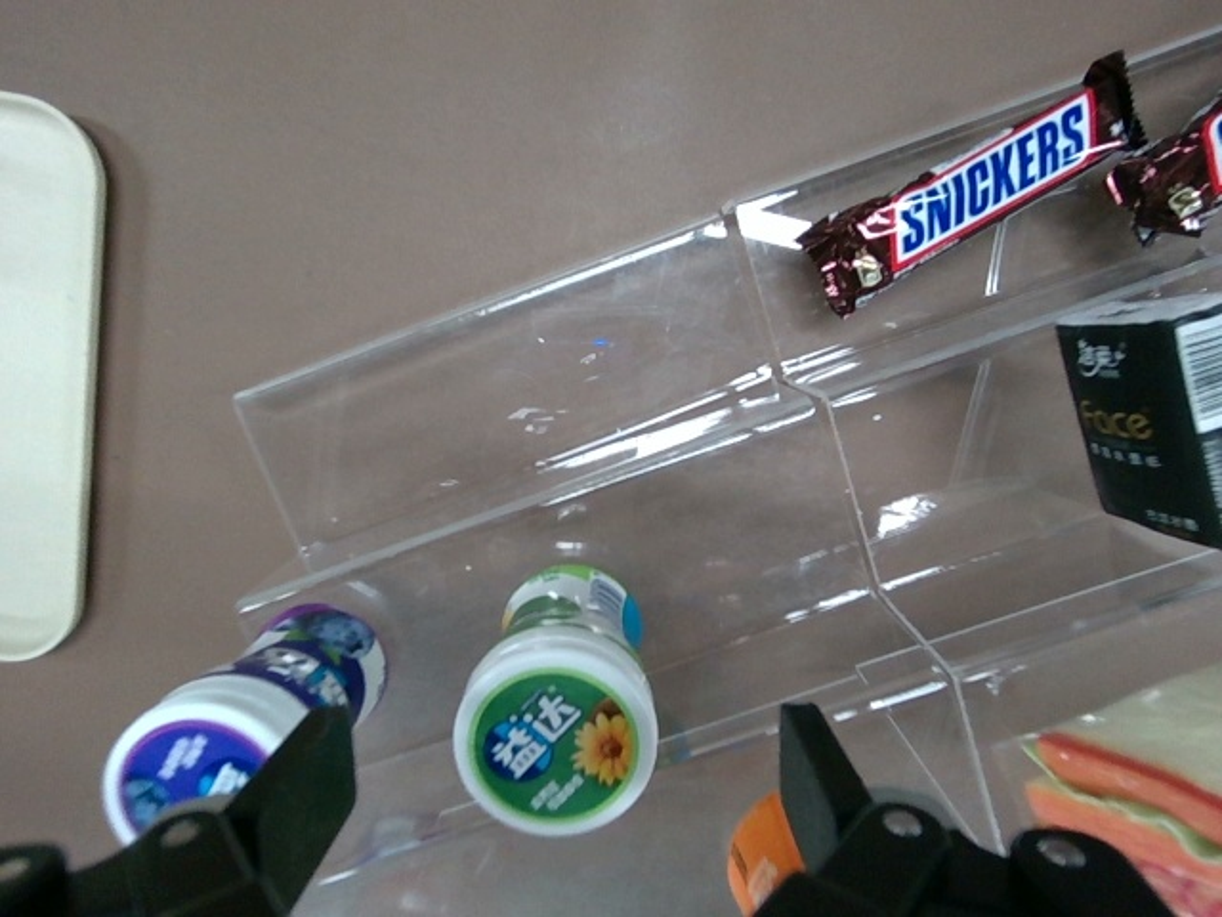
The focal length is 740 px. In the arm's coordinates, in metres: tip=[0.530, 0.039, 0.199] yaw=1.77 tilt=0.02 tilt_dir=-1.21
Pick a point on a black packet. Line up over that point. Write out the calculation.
Black packet: at (1142, 362)
Where the gripper would land: (588, 630)
Error right in the image: about 0.165 m
Error up in the image: about 0.071 m
Image right, in the arm's axes = (cos(yaw), sin(yaw)) = (cos(1.77), sin(1.77)) = (-0.198, 0.980)
Image up, in the arm's axes = (-sin(yaw), cos(yaw)) = (-0.980, -0.198)
Move = error right * image right + error up * image up = 0.165 * (-0.198, 0.980) + 0.071 * (-0.980, -0.198) = (-0.102, 0.148) m
New position = tip + move = (0.530, 0.039) + (-0.102, 0.148) = (0.428, 0.187) m
Distance to move = sqrt((-0.102)^2 + 0.148^2) = 0.180 m
Lined up already (within 0.02 m)? 0.180 >= 0.02, so no
